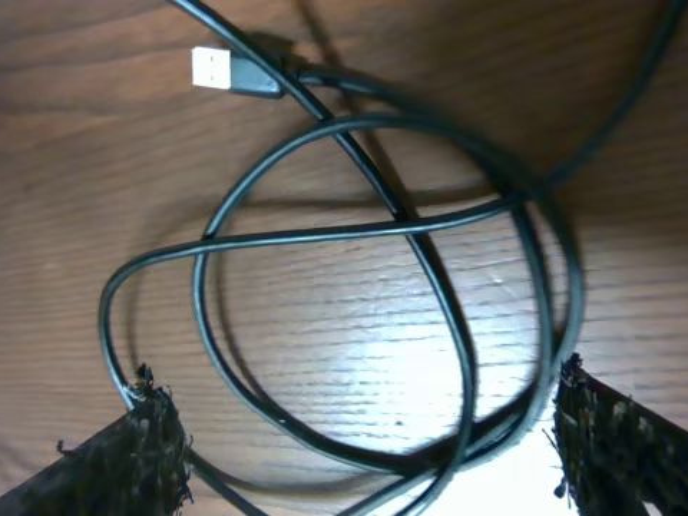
What's the depth of the spot at pixel (660, 393) in this frame?
Answer: 136 mm.
I'd like the distance from the camera to the spot at pixel (523, 390).
Answer: 150 mm.
Does the gap between the lens and the spot at pixel (174, 260) exceed 300 mm? (Y/N)
Answer: N.
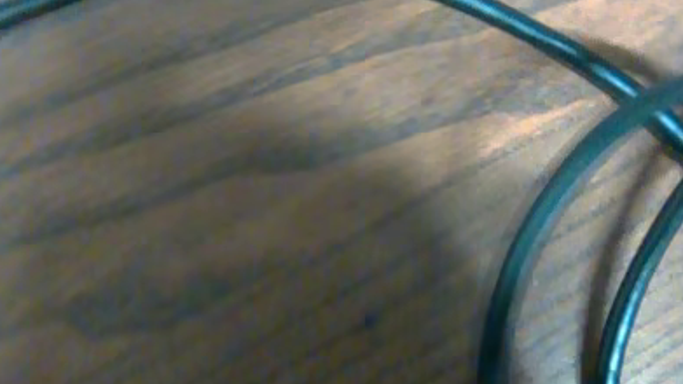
What's the depth of the spot at pixel (528, 173) in this frame?
Answer: 112 mm.
I'd like the distance from the camera to the spot at pixel (544, 278).
Answer: 109 mm.
Does the gap between the lens and the spot at pixel (203, 330) exceed 200 mm? (Y/N)
Answer: N.
